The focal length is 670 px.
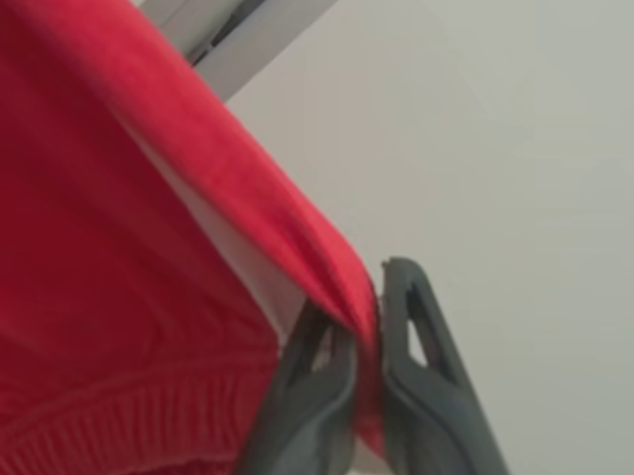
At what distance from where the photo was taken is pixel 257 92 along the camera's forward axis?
42.1cm

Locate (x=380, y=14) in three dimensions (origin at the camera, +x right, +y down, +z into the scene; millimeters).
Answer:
(37, -133, 396)

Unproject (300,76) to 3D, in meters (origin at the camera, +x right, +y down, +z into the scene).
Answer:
(-0.010, -0.099, 0.412)

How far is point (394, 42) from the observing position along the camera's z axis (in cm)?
39.5

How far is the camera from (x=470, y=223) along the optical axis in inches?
15.40

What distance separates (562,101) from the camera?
0.372 meters

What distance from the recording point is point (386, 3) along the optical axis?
39.4 cm

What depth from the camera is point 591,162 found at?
0.370 m

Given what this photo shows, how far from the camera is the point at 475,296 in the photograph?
39.3cm

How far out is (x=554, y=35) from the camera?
14.57 inches

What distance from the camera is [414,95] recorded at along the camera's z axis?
1.295 ft
